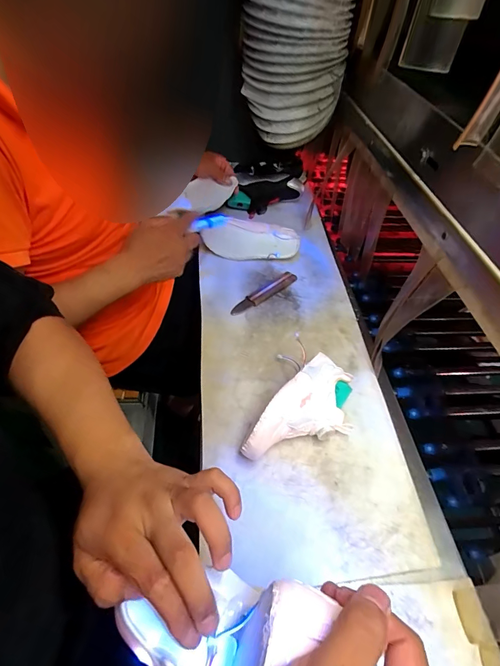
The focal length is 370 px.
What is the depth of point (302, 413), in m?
0.446
